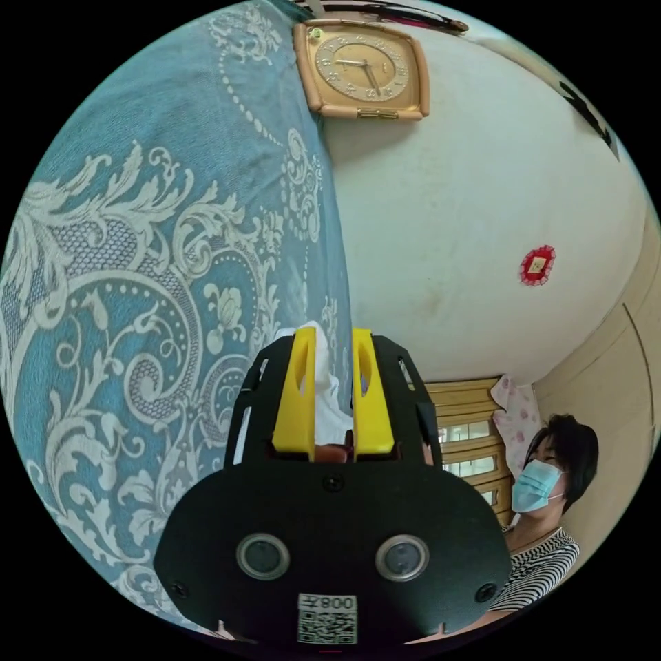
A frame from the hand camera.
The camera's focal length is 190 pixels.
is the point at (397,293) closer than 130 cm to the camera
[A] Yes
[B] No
A
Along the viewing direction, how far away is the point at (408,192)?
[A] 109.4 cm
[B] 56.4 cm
B
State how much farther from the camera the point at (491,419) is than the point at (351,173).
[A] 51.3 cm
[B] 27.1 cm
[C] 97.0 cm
C
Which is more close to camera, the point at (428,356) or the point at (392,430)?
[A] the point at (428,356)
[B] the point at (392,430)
B
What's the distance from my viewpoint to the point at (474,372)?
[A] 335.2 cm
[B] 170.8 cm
B
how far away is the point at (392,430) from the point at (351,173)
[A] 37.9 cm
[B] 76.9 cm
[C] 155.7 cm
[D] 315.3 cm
B
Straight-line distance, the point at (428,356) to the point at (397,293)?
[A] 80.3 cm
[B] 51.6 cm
A
